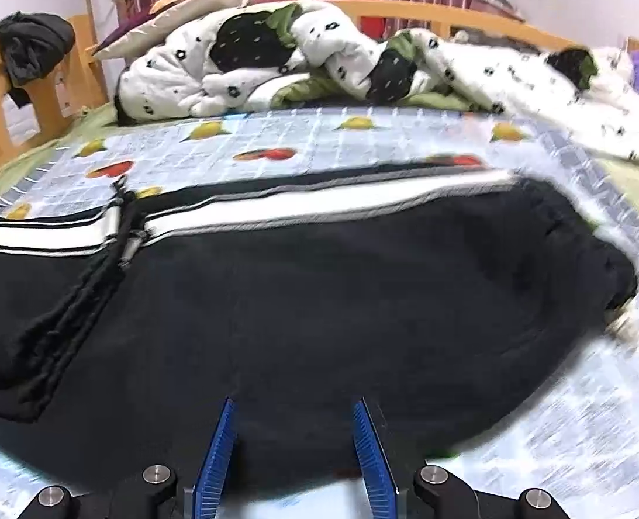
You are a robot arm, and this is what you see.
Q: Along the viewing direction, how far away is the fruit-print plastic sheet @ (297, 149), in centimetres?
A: 45.4 centimetres or so.
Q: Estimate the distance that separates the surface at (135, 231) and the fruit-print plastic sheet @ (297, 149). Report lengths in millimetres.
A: My estimate is 249 millimetres.
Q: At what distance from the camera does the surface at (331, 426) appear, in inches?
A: It's roughly 5.7 inches from the lens.
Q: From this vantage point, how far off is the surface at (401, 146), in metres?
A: It's about 0.456 metres away.
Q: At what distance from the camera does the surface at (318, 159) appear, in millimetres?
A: The surface at (318, 159) sits about 424 millimetres away.
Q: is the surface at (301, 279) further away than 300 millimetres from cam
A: no
